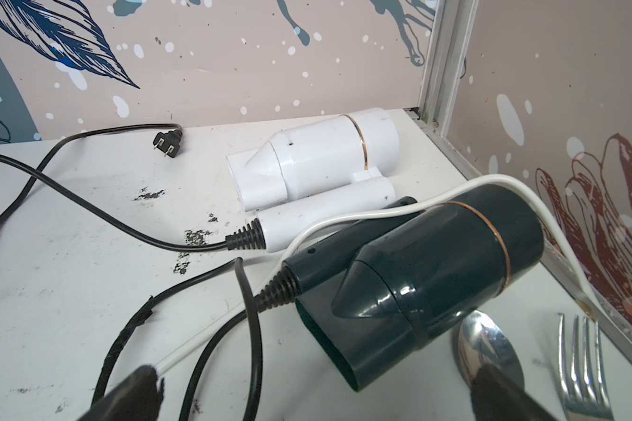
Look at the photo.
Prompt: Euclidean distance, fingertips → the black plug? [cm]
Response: 34.4 centimeters

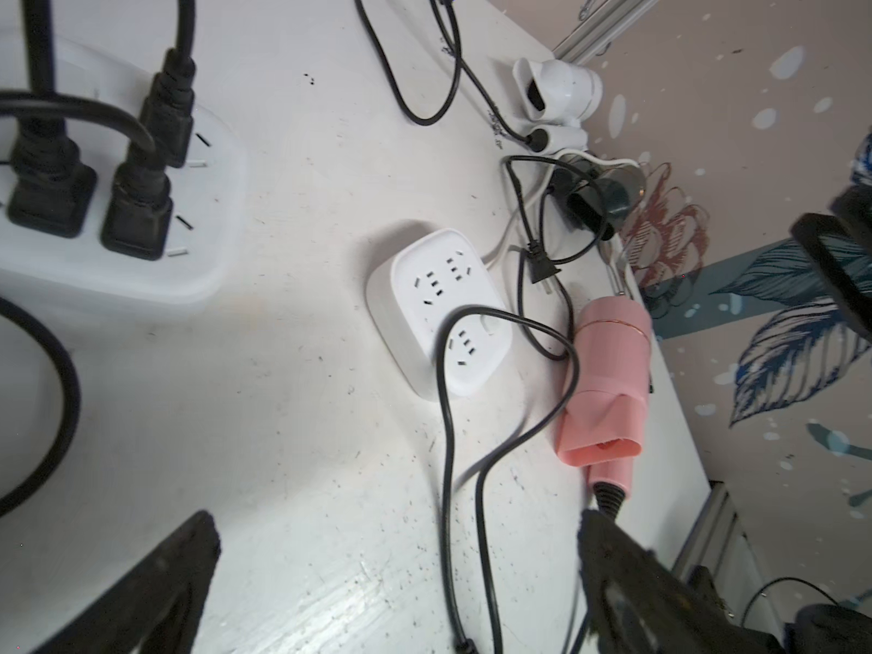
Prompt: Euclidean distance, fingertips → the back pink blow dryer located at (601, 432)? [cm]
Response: 25.3 centimeters

